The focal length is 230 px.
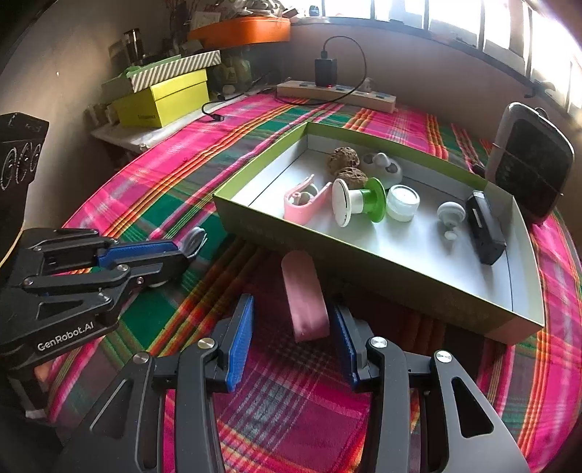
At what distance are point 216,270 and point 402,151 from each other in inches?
7.69

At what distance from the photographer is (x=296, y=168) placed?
0.21 metres

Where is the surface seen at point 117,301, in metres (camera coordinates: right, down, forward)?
(-0.082, 0.030, 0.080)

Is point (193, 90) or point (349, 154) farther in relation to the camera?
point (193, 90)

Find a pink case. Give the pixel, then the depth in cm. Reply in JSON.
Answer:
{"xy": [306, 298], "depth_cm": 10.6}

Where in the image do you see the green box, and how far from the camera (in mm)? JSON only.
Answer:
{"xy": [401, 276], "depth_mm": 102}

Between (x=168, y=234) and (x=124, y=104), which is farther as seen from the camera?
(x=124, y=104)

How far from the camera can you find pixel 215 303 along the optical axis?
0.423ft

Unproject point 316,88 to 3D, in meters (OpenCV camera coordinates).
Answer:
(0.054, -0.307, 0.390)

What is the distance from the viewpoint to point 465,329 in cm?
10.4

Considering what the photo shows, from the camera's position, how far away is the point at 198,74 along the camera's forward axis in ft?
1.20

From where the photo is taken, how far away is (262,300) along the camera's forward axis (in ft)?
0.42

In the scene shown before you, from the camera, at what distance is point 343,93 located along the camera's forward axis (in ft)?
1.21

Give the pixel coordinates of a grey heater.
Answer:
(532, 160)

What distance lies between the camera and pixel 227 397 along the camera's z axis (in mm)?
91

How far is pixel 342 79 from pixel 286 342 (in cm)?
61.0

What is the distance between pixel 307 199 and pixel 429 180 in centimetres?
13.3

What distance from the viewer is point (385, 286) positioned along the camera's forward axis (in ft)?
0.38

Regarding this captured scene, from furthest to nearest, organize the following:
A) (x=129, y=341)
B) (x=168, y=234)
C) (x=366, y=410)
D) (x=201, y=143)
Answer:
(x=201, y=143) → (x=168, y=234) → (x=129, y=341) → (x=366, y=410)

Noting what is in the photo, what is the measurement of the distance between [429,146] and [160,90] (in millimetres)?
482
